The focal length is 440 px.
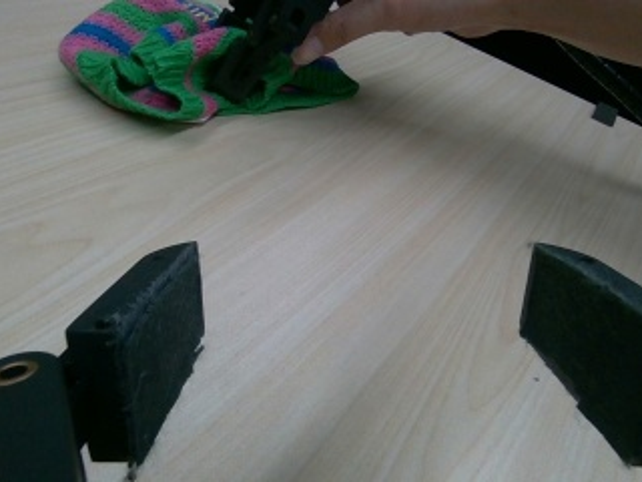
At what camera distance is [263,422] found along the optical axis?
15.3cm

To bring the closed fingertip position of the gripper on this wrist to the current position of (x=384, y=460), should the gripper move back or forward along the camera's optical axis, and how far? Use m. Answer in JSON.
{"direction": "forward", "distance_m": 0.039}

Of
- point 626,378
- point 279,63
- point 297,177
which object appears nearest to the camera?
point 626,378

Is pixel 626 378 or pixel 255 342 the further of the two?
pixel 255 342

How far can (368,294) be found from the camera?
0.20 m

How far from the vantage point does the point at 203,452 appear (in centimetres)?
14.3

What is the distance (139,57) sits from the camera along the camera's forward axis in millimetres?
256

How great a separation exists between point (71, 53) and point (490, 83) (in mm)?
350

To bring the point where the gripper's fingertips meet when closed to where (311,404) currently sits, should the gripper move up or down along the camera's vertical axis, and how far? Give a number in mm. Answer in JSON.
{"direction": "down", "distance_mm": 53}

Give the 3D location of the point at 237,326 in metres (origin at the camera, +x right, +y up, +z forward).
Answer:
(-0.034, -0.035, 0.178)

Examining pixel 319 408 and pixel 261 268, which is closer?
pixel 319 408

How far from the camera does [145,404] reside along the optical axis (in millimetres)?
72

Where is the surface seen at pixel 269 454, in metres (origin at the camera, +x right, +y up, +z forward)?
(-0.017, -0.072, 0.146)

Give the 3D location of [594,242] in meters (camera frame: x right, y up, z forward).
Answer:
(0.171, -0.001, 0.269)

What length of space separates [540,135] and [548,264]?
1.043 ft

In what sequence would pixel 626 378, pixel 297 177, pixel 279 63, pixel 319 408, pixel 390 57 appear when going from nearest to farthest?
pixel 626 378 → pixel 319 408 → pixel 297 177 → pixel 279 63 → pixel 390 57

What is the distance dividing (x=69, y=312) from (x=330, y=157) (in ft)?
0.55

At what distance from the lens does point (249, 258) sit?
0.672 feet

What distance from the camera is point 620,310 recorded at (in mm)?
70

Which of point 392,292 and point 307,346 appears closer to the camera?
point 307,346

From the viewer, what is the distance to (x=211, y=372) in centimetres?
16.3

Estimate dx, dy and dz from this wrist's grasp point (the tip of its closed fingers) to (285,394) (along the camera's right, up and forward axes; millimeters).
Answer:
(-24, -50, 49)

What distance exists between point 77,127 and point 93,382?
22.3 centimetres

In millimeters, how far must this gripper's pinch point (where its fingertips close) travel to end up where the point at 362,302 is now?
89

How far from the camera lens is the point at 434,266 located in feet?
0.74

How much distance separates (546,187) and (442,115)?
9.8cm
